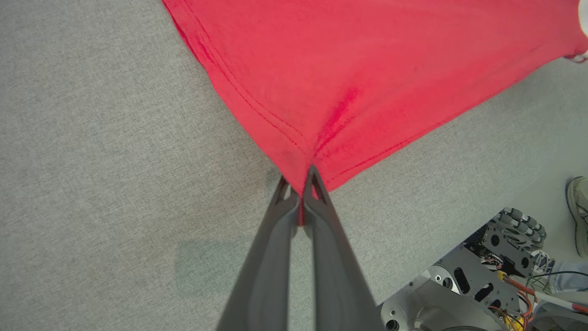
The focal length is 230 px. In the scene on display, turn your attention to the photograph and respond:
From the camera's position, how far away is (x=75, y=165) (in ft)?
0.555

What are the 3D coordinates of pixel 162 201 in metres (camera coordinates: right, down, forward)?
(-0.105, 0.035, 0.177)

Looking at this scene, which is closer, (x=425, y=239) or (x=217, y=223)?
(x=217, y=223)

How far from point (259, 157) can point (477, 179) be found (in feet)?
0.795

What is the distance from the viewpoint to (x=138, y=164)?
17.6 cm

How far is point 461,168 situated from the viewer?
9.42 inches

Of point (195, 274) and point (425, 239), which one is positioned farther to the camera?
point (425, 239)

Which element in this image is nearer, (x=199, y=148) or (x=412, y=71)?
(x=199, y=148)

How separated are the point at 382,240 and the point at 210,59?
232 millimetres

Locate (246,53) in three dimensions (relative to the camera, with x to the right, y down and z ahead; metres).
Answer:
(-0.043, -0.094, 0.201)

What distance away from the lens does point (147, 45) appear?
0.186m

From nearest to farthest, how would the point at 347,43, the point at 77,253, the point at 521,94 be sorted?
the point at 77,253 → the point at 347,43 → the point at 521,94

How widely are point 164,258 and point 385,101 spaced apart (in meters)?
0.230

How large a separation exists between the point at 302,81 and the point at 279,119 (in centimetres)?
4.4

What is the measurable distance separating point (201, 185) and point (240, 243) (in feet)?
0.191

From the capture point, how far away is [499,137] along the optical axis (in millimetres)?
253

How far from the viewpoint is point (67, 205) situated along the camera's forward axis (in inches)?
6.55

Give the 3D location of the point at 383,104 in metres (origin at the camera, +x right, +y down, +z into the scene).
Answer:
(0.081, -0.049, 0.201)

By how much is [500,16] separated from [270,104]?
0.288m

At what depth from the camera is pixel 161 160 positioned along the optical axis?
7.06 inches

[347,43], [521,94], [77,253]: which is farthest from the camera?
[521,94]

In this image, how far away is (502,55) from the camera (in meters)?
0.233

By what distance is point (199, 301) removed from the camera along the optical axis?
0.181 meters
